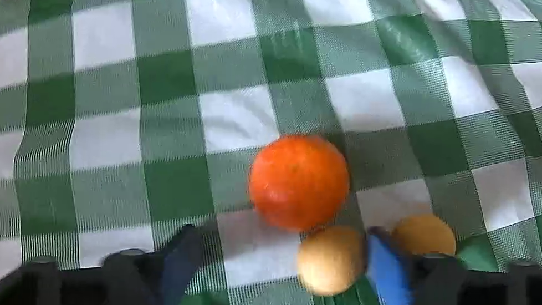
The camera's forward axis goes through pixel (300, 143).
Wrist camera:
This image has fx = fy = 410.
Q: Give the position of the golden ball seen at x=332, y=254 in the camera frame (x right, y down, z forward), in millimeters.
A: (17, 43, 144)
